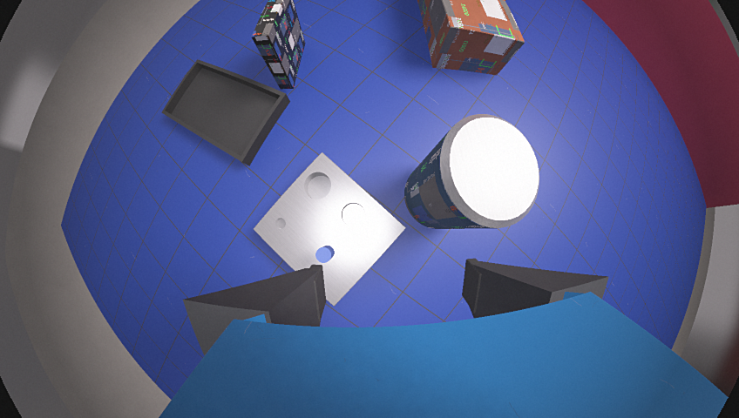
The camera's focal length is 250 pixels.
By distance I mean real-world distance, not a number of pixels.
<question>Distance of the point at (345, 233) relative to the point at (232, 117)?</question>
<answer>183 mm</answer>
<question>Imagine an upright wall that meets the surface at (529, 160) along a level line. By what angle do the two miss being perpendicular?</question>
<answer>0°</answer>
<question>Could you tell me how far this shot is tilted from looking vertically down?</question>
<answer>5°</answer>
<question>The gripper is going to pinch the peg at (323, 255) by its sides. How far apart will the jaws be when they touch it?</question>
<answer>12 mm</answer>
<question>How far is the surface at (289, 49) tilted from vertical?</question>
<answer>0°</answer>
